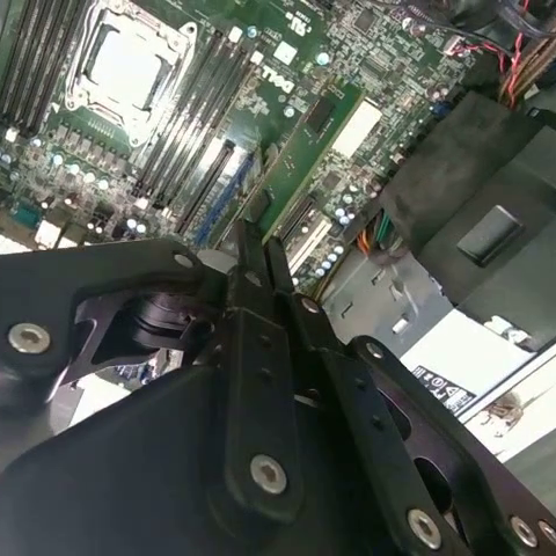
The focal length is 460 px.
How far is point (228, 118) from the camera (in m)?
0.36
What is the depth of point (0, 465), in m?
0.06
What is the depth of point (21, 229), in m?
0.40
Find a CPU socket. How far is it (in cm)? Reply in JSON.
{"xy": [130, 60], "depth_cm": 33.4}
